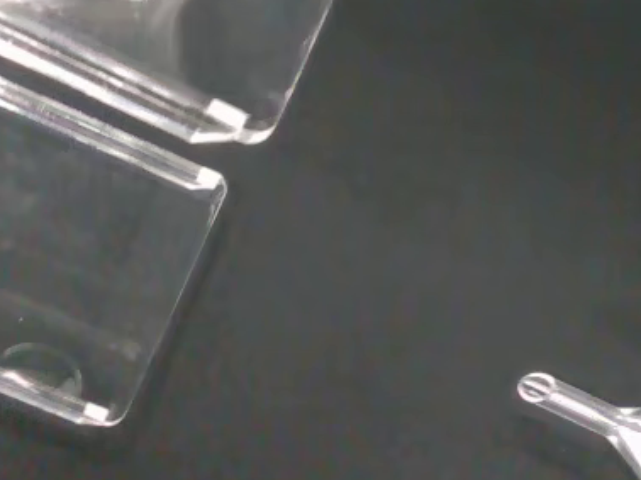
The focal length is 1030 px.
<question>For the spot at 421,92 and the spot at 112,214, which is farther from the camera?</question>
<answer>Depth comparison of the spot at 421,92 and the spot at 112,214: the farther is the spot at 421,92.</answer>
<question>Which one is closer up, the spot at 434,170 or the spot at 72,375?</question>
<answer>Of the spot at 434,170 and the spot at 72,375, the camera is closer to the spot at 72,375.</answer>
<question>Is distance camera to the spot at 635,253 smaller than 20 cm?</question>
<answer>No.</answer>
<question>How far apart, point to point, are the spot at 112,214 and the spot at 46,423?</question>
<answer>Straight-line distance, the spot at 112,214 to the spot at 46,423: 7.2 cm.</answer>
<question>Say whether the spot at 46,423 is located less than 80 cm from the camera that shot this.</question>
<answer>Yes.</answer>
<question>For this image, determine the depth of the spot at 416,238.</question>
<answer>The z-distance from the camera to the spot at 416,238 is 38.8 cm.</answer>
